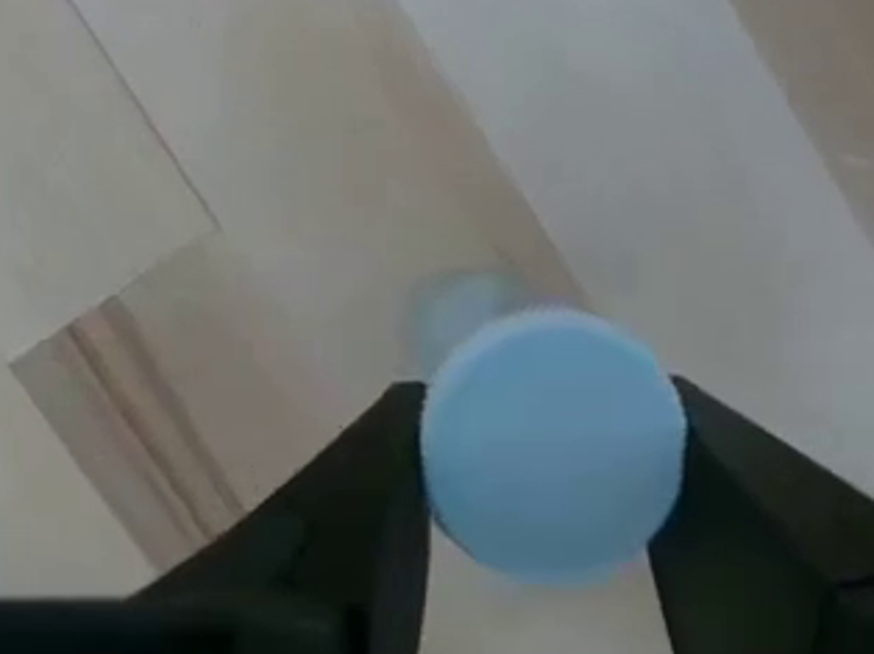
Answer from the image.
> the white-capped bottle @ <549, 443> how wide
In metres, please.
around 0.026m
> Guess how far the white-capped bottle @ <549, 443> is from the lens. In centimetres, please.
around 8.5cm
